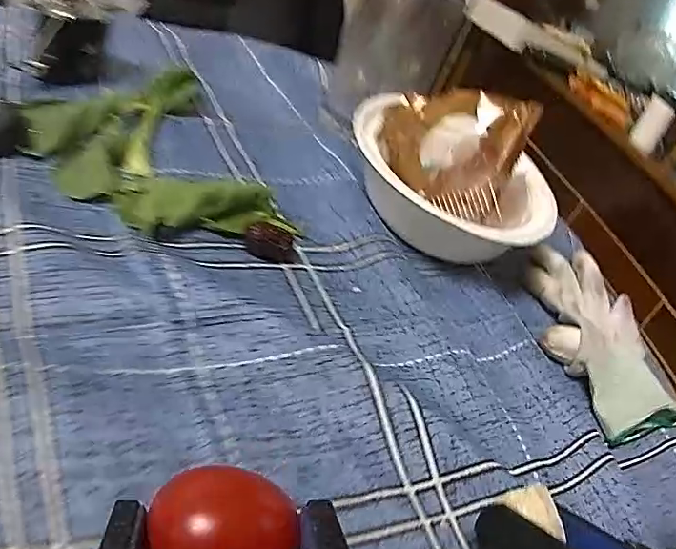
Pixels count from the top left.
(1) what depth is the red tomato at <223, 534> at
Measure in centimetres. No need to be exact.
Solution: Depth: 11 cm.
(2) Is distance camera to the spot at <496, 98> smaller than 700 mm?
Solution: yes
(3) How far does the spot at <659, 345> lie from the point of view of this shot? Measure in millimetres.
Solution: About 666 mm from the camera.
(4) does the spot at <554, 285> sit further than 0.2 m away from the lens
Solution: yes
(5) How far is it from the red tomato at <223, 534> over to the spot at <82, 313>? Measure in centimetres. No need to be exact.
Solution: Around 15 cm, point to point.
